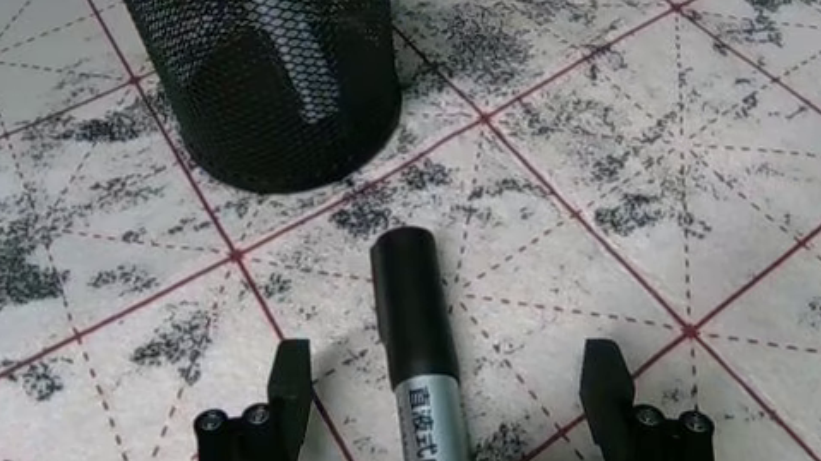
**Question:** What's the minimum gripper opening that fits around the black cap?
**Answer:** 1.9 cm.

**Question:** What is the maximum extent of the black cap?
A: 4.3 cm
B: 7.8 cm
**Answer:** A: 4.3 cm

